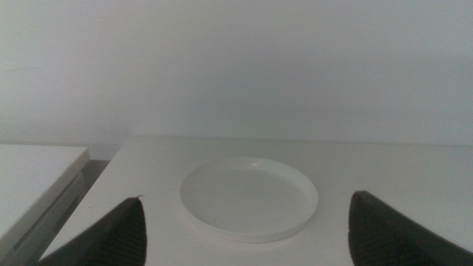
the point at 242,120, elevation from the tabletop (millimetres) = 43
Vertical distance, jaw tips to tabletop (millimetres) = 196
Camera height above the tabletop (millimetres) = 271
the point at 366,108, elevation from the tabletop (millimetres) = 74
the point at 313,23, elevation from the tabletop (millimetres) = 225
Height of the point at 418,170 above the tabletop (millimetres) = 0
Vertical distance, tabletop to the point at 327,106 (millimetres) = 76
